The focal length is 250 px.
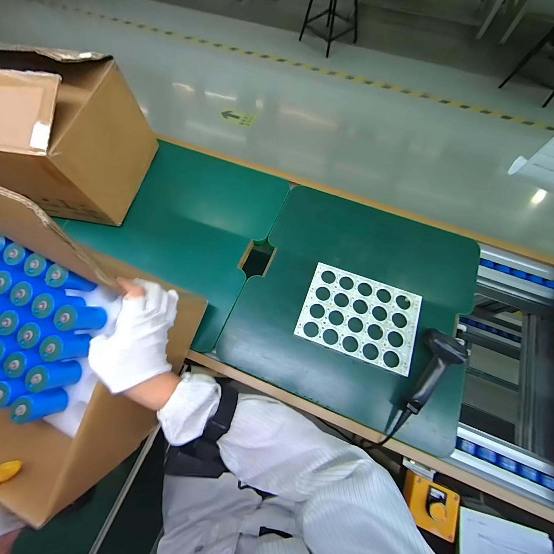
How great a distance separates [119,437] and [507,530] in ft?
2.23

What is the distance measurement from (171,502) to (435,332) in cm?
63.5

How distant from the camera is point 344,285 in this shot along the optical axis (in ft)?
1.92

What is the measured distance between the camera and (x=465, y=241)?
62.9 centimetres

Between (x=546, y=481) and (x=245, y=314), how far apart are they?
0.64 m

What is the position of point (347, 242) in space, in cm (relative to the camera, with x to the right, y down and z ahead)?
(18.1, -8.9, 65.6)

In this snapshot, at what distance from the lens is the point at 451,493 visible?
43.8 centimetres

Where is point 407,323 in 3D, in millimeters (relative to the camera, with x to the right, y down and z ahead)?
(276, 99, 540)

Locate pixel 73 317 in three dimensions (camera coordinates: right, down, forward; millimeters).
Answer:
(-318, 63, 397)

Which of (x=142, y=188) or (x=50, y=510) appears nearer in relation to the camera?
(x=50, y=510)

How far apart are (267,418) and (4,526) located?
34.8 cm

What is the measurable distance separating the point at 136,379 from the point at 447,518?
0.54m

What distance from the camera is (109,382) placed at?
0.28 m

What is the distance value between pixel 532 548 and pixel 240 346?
612 millimetres

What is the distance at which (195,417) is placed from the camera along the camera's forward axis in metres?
0.29

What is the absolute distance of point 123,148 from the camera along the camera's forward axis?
61.7 cm

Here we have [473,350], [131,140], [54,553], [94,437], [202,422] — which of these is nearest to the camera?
[202,422]

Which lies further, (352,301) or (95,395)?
(352,301)

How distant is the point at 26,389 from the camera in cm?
39.0

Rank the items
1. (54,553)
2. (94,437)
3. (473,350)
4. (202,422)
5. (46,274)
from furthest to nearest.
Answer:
(473,350) > (54,553) > (46,274) > (94,437) > (202,422)

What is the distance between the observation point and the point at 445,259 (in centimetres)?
62.8

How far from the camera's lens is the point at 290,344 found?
0.54m

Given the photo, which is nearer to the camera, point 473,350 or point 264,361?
point 264,361
